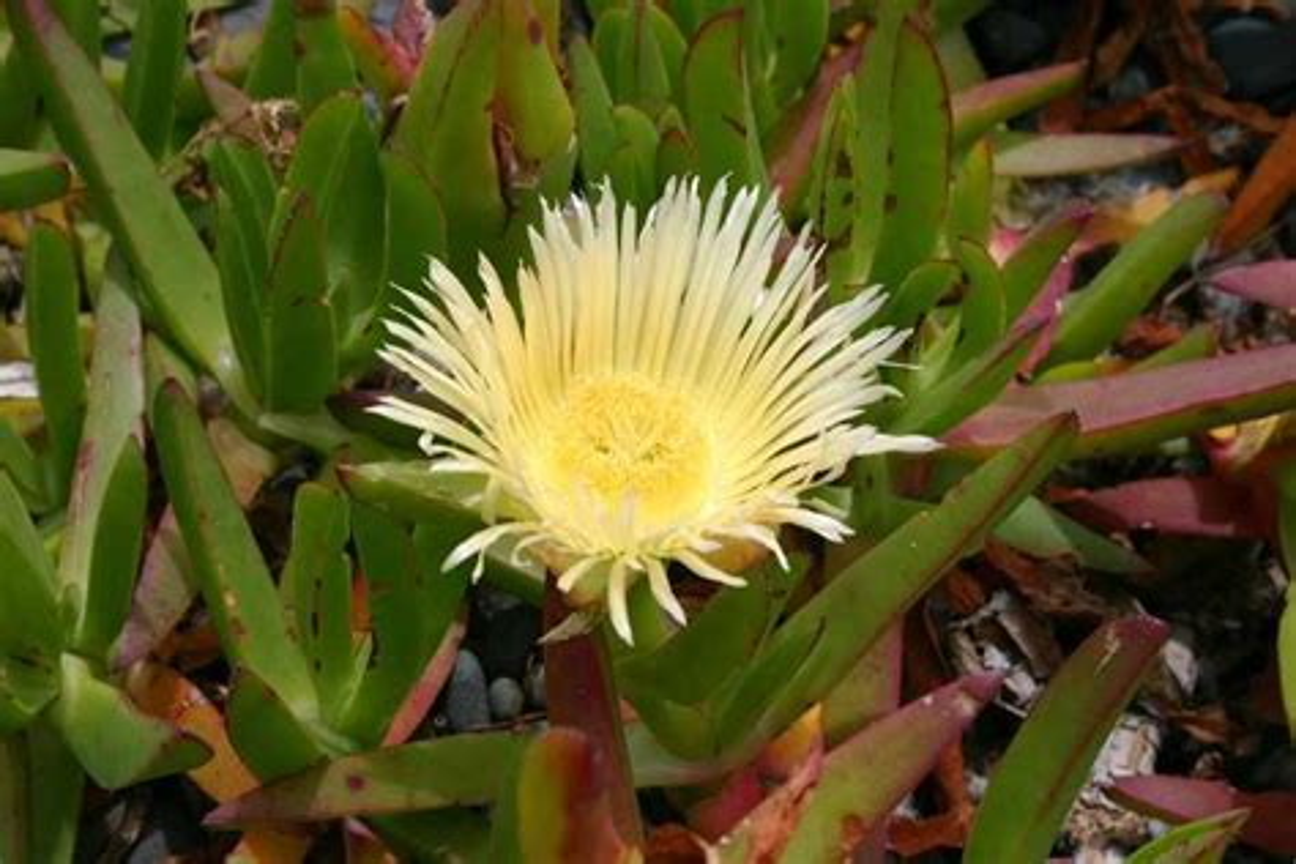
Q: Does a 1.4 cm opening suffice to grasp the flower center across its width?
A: No.
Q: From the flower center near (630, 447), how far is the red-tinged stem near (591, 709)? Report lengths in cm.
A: 4.7
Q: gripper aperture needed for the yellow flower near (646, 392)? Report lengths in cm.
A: 8.0
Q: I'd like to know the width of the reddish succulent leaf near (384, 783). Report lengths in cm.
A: 1.0
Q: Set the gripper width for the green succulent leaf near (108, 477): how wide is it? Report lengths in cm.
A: 1.2
